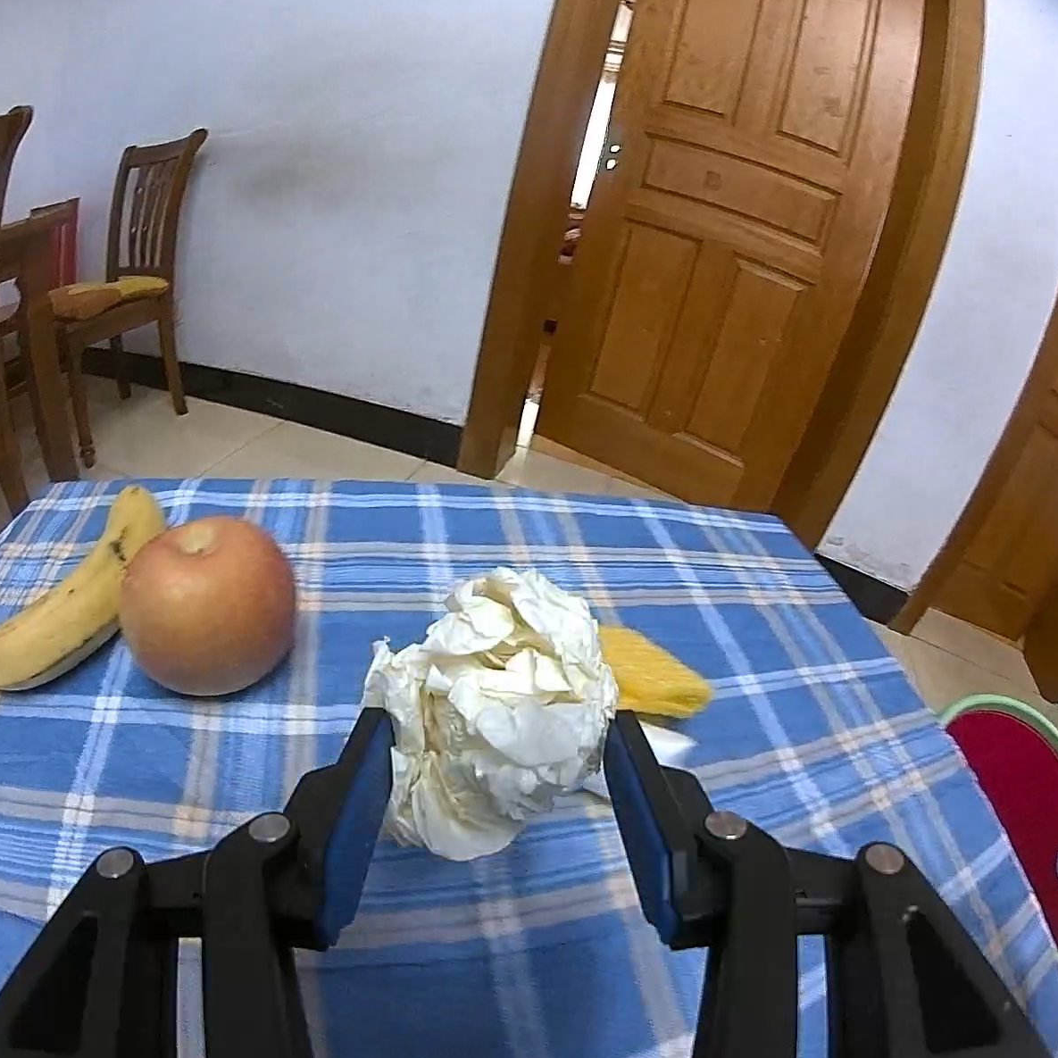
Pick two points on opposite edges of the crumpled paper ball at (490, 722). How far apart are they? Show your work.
Physical size ≈ 4.5 cm
Endpoints: (426, 631), (549, 806)
Size in the image = √((549 − 426)² + (806 − 631)²) = 214 px
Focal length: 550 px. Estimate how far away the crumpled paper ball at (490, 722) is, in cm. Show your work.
Distance = focal length × physical size / size in the image = 550 × 4.5 / 214 = 11.6 cm
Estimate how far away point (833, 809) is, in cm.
20.8
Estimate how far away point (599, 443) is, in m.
1.639
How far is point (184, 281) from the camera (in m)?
1.319
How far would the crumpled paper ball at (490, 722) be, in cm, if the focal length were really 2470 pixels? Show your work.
Distance = focal length × physical size / size in the image = 2470 × 4.5 / 214 = 51.9 cm
